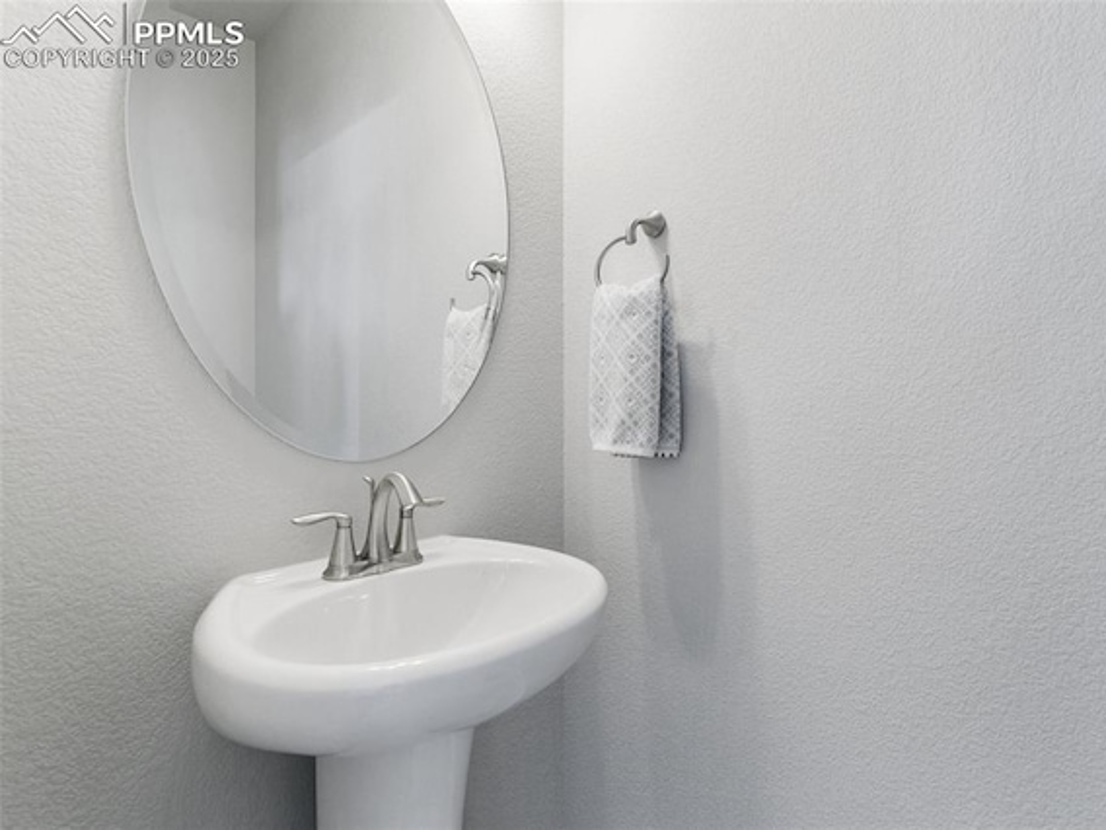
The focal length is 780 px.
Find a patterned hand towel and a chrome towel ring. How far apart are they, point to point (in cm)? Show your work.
Patterned hand towel: pixel (633, 373), depth ≈ 128.4 cm
Chrome towel ring: pixel (629, 238), depth ≈ 136.6 cm
Difference across the image ≈ 23.9 cm
Depth difference = 136.6 - 128.4 = 8.2 cm
Distance = √(difference across the image² + depth difference²) = √(23.9² + 8.2²) = 25.3 cm
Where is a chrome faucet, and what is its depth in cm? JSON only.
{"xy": [376, 530], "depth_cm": 117.1}
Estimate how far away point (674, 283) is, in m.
1.35
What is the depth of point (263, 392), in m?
1.13
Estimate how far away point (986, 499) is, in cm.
100.9
